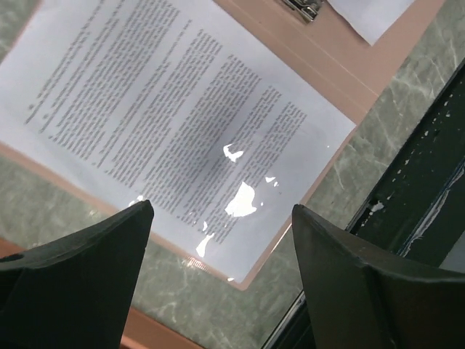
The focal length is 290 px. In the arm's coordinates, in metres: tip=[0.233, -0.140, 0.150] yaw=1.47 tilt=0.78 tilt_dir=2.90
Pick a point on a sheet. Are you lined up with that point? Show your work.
Sheet: pixel (142, 99)
Where the gripper would land if lowered vertically: (207, 178)
Error right in the image ~ -0.061 m
Error up in the image ~ 0.075 m
Image right, in the arm's axes = (cos(yaw), sin(yaw)) = (cos(1.47), sin(1.47)) = (0.101, 0.995)
Image up, in the arm's axes = (-sin(yaw), cos(yaw)) = (-0.995, 0.101)
Move = error right * image right + error up * image up = -0.061 * (0.101, 0.995) + 0.075 * (-0.995, 0.101) = (-0.081, -0.053) m
Goal = tip + move = (0.233, -0.140) + (-0.081, -0.053) = (0.152, -0.193) m
Distance to move = sqrt((-0.081)**2 + (-0.053)**2) = 0.097 m
Lined up (within 0.02 m)? 0.097 >= 0.02, so no
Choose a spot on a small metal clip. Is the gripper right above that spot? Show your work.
Small metal clip: pixel (302, 10)
Where the gripper would land if lowered vertically: (207, 178)
Error right in the image ~ 0.091 m
Error up in the image ~ 0.165 m
Image right, in the arm's axes = (cos(yaw), sin(yaw)) = (cos(1.47), sin(1.47)) = (0.101, 0.995)
Image up, in the arm's axes = (-sin(yaw), cos(yaw)) = (-0.995, 0.101)
Move = error right * image right + error up * image up = 0.091 * (0.101, 0.995) + 0.165 * (-0.995, 0.101) = (-0.155, 0.107) m
Goal = tip + move = (0.233, -0.140) + (-0.155, 0.107) = (0.078, -0.033) m
Distance to move = sqrt((-0.155)**2 + 0.107**2) = 0.188 m
Lined up (within 0.02 m)? 0.188 >= 0.02, so no
